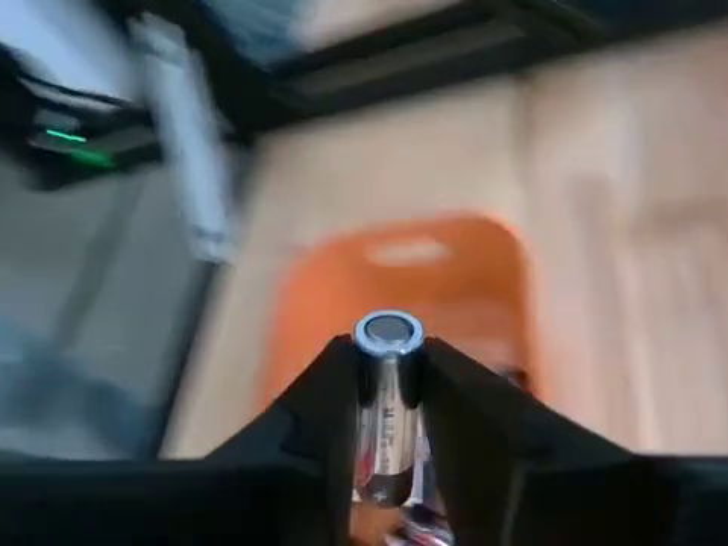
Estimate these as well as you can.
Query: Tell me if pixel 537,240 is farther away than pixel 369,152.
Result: no
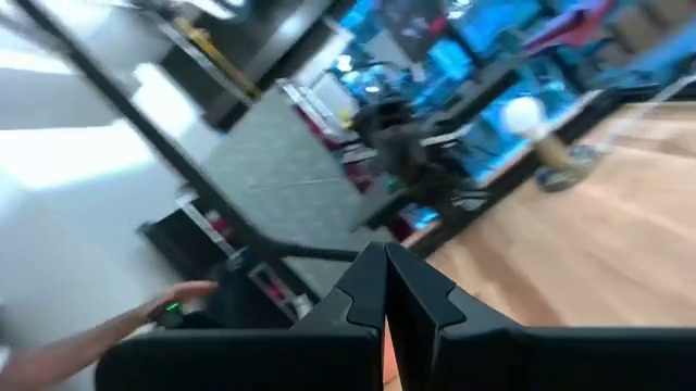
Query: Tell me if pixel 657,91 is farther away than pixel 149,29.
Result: no
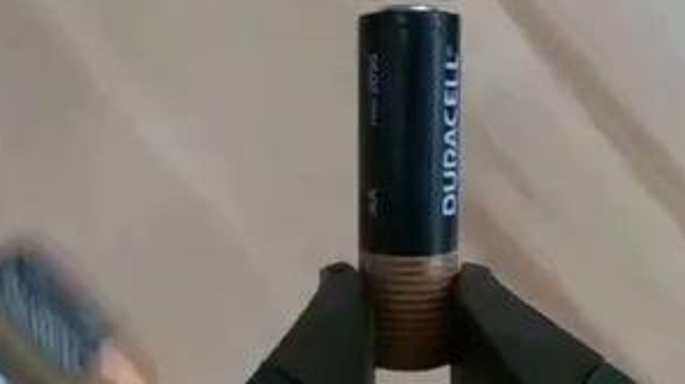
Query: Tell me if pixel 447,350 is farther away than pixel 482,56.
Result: no
